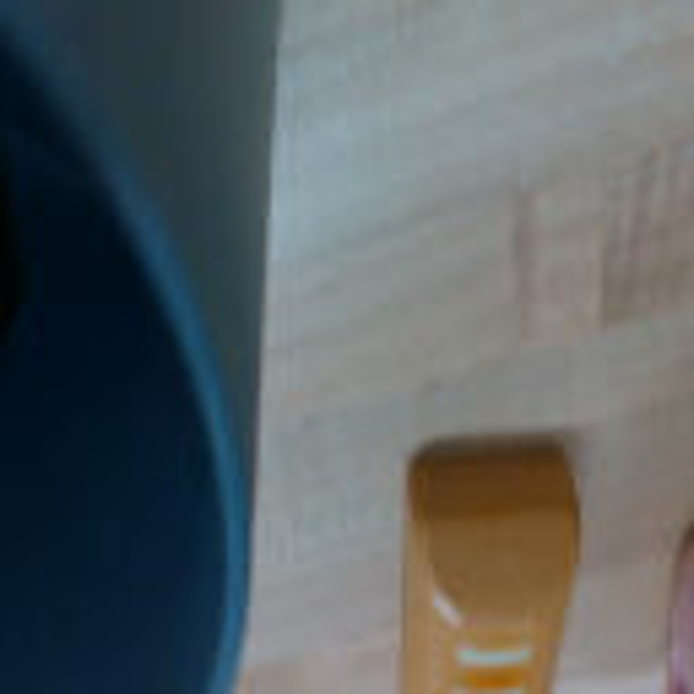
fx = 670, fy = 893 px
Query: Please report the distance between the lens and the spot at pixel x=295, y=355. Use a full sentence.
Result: The distance from the camera to the spot at pixel x=295, y=355 is 6.4 in.
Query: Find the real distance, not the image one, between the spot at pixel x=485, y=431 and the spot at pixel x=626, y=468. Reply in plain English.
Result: Straight-line distance, the spot at pixel x=485, y=431 to the spot at pixel x=626, y=468: 1.6 in.
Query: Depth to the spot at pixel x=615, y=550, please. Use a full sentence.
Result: The spot at pixel x=615, y=550 sits 7.8 in from the camera.
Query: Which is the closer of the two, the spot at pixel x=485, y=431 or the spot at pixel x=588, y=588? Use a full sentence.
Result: Of the two, the spot at pixel x=485, y=431 and the spot at pixel x=588, y=588, the one nearest the camera is the spot at pixel x=485, y=431.
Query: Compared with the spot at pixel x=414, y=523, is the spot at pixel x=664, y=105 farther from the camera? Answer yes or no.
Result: no
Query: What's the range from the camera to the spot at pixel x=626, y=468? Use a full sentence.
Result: Along the camera's viewing axis, the spot at pixel x=626, y=468 is 7.3 in out.
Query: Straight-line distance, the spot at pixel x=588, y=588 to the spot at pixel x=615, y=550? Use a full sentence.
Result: The estimated distance from the spot at pixel x=615, y=550 to the spot at pixel x=588, y=588 is 0.5 in.
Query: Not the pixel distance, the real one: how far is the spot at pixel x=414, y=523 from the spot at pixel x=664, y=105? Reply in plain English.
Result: Straight-line distance, the spot at pixel x=414, y=523 to the spot at pixel x=664, y=105: 3.6 in.
